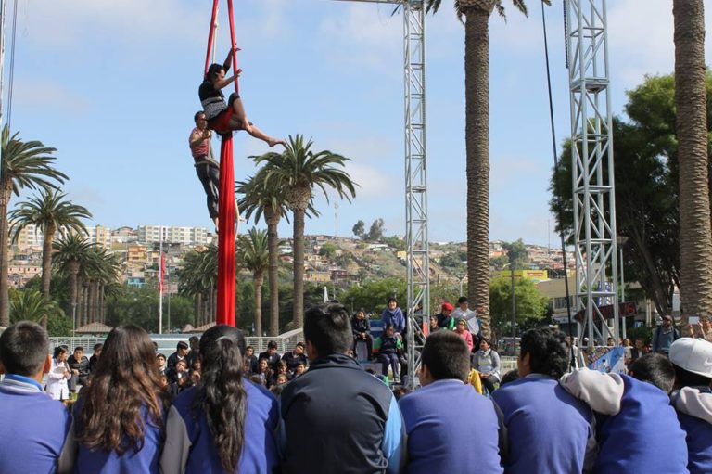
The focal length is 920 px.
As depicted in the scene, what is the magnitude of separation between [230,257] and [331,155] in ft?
101

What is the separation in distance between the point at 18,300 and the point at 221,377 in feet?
181

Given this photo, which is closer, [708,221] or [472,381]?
[472,381]

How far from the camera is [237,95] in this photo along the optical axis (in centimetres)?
963

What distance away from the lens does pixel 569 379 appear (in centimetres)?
441

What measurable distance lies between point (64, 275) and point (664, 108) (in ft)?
172

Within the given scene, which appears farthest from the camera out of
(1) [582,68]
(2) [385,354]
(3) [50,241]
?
(3) [50,241]

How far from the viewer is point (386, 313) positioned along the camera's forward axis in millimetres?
18266

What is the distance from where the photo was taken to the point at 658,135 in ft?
110

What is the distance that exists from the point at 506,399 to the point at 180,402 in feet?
5.10

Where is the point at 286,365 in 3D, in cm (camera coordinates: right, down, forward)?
(-132, 245, 1762)

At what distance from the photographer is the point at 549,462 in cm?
428

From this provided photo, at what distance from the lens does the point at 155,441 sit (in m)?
3.92

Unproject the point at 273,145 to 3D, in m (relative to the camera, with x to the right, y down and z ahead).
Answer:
(-0.88, -0.98, 9.79)

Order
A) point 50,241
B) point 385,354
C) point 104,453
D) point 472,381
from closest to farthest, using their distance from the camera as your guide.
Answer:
point 104,453
point 472,381
point 385,354
point 50,241

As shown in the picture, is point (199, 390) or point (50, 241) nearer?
point (199, 390)

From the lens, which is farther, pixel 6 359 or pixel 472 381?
pixel 472 381

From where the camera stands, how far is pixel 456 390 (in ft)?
14.0

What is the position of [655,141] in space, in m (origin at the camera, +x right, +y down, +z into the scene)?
(10.84, -3.45, 33.25)

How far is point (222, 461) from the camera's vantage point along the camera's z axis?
3.90 meters

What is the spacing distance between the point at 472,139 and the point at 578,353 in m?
8.37

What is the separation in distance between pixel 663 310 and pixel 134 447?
32.5m

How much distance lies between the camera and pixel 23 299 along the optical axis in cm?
5316
